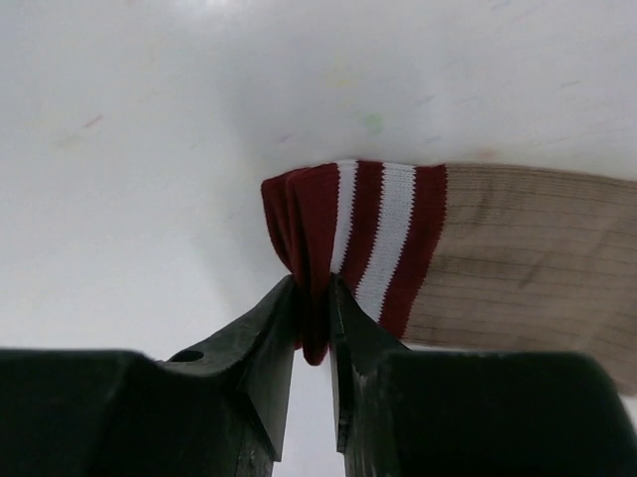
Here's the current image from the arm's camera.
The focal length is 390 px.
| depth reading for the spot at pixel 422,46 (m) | 0.11 |
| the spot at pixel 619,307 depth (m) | 0.15 |
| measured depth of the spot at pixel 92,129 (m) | 0.13 |
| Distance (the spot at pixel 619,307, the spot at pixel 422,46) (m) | 0.13 |
